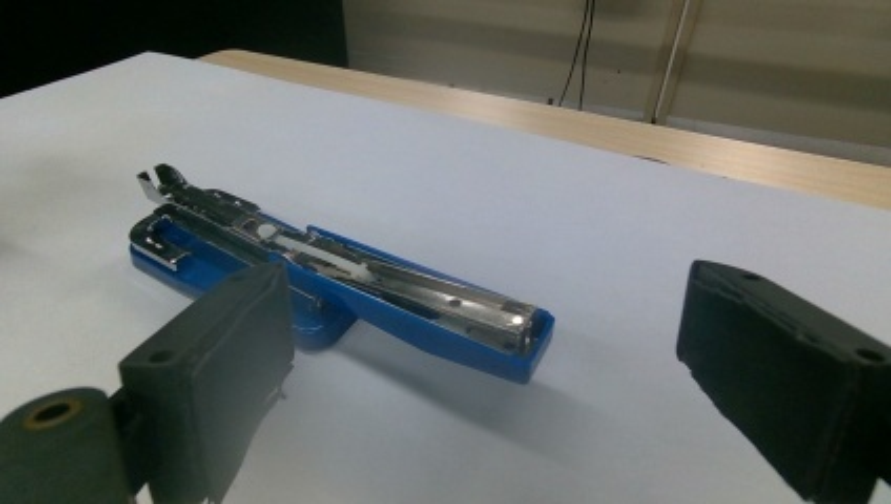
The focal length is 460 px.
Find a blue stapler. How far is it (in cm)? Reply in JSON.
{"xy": [209, 236], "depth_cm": 20.9}
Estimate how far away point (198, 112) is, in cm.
37.9
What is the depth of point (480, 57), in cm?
140.3
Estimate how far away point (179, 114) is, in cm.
37.9
